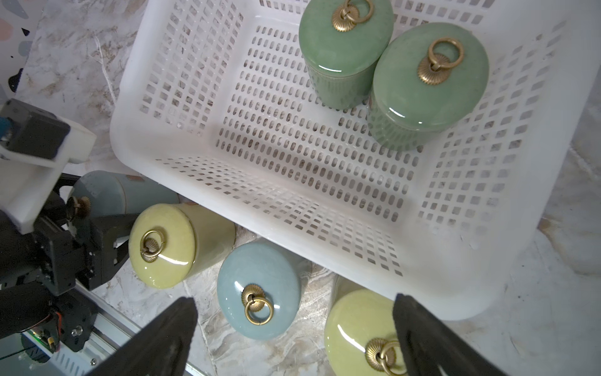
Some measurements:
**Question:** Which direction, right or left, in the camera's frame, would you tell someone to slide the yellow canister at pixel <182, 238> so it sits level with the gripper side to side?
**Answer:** Right.

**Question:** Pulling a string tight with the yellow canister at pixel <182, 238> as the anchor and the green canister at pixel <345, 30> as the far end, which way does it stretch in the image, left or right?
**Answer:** Right.

